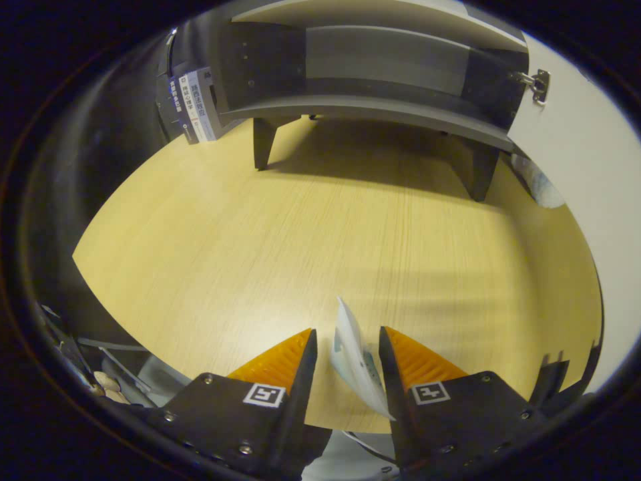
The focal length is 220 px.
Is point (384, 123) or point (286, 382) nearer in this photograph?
point (286, 382)

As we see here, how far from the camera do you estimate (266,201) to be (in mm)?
271

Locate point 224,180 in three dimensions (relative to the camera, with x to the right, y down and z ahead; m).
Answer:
(-0.157, -0.111, 0.317)

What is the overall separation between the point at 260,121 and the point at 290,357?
0.309m

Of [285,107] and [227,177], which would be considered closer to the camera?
[285,107]

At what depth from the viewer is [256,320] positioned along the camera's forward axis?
183 millimetres

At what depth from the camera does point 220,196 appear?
0.959ft

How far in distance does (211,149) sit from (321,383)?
50.6 cm

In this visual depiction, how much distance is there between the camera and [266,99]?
23.9cm

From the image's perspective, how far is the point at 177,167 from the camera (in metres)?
0.388

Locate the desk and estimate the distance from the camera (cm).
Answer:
(292, 240), 23.0 cm

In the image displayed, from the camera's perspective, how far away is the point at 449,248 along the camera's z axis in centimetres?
20.2

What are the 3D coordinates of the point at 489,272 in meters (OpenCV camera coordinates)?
(0.176, 0.037, 0.178)

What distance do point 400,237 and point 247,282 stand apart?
16.5 centimetres

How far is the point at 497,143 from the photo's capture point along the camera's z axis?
5.79 inches

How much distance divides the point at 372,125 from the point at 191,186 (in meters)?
0.372

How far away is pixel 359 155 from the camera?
0.314 m

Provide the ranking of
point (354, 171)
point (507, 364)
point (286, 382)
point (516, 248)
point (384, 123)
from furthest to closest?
1. point (384, 123)
2. point (354, 171)
3. point (516, 248)
4. point (507, 364)
5. point (286, 382)
